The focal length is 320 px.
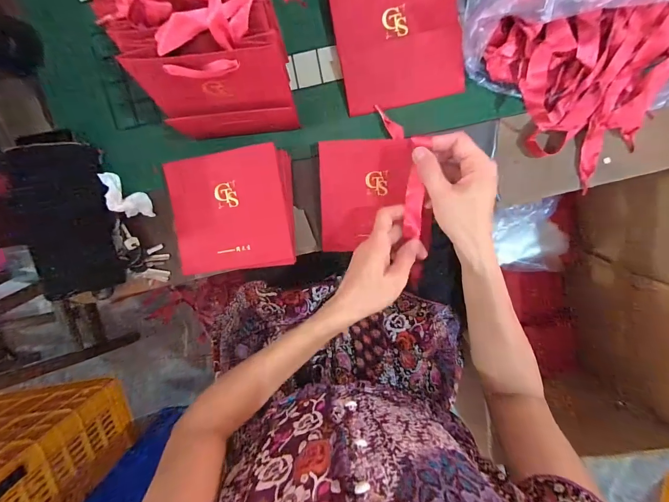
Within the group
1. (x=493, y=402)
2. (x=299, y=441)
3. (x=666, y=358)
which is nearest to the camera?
(x=299, y=441)

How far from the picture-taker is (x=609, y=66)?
1.084ft

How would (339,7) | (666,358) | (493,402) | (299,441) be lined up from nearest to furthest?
1. (299,441)
2. (339,7)
3. (493,402)
4. (666,358)

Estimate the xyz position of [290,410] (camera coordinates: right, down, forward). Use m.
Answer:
(-0.049, 0.181, 0.363)

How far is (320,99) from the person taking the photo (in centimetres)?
39.7

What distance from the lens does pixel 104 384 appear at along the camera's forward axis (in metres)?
0.987

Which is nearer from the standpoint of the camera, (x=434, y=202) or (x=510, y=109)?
(x=434, y=202)

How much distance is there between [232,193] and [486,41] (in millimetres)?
327

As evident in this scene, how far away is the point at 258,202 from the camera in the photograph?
0.384m

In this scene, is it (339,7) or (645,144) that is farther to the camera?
(645,144)

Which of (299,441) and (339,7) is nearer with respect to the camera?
(299,441)

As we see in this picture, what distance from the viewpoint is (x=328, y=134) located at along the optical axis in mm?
402

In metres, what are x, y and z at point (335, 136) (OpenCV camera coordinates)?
(0.001, -0.144, 0.401)

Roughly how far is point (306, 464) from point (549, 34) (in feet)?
1.541

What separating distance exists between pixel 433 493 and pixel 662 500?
1.293 meters

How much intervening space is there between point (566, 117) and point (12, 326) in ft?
4.268

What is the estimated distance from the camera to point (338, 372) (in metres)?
0.438

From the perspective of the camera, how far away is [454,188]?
318 mm

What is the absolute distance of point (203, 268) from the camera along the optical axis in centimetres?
39.6

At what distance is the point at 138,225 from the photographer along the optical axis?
443mm

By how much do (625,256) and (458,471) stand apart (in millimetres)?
633

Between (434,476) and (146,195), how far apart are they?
462 mm

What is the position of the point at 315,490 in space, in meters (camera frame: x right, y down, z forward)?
(-0.015, 0.192, 0.256)
